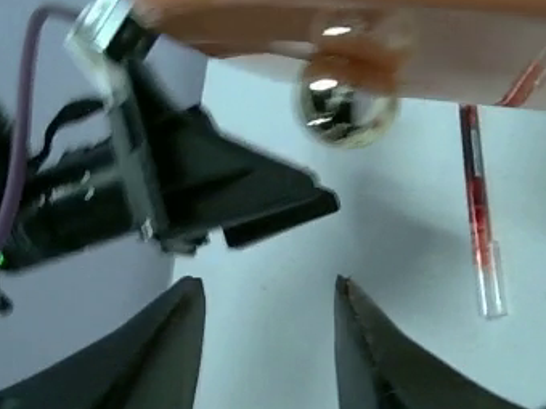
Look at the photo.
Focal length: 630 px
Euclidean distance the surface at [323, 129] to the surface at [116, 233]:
0.262 m.
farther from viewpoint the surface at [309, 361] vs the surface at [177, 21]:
The surface at [309, 361].
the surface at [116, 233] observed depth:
0.376 m.
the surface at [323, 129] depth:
0.137 m.
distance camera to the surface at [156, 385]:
0.096 m.
